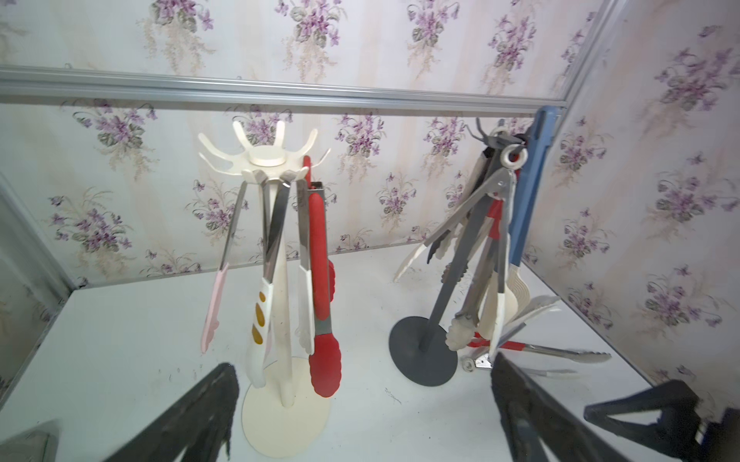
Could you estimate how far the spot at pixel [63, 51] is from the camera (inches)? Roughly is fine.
14 in
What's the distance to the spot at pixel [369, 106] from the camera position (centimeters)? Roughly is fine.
53 cm
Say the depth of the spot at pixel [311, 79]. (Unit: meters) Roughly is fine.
0.51 m
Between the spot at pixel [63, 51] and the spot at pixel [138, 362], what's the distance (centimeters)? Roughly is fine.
46 cm
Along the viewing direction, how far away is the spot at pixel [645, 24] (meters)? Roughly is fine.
0.56 m
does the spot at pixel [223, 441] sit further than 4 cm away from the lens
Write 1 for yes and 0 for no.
1
